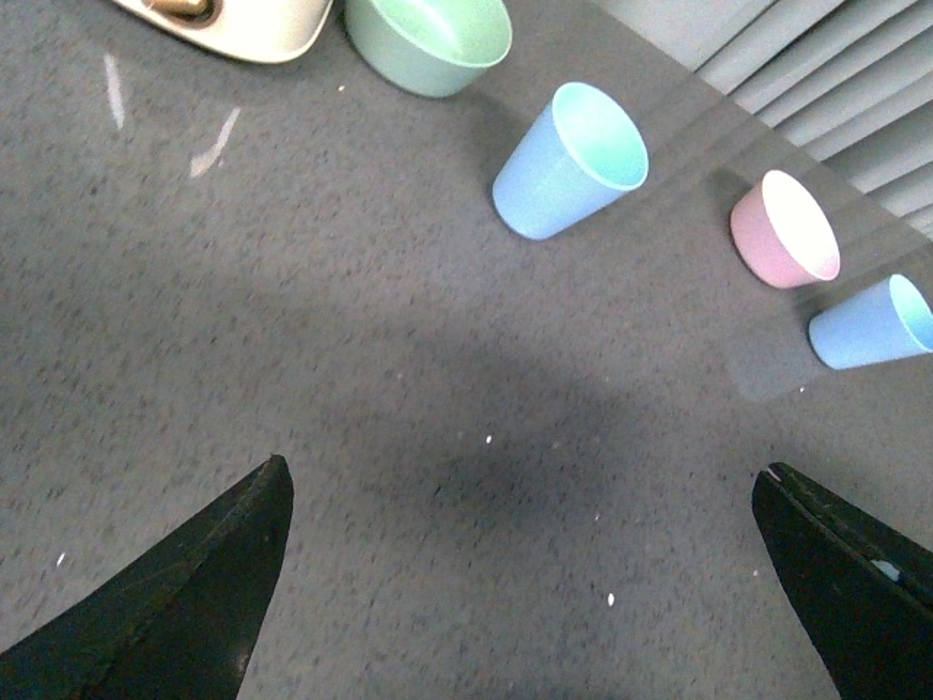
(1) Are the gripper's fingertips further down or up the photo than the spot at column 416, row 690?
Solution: Up
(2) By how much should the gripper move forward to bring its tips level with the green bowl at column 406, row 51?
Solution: Roughly 0.325 meters
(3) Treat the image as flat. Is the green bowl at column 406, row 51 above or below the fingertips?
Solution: Above
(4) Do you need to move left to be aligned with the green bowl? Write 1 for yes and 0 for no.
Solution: 1
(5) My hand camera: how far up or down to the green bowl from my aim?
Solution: 0.055 meters up
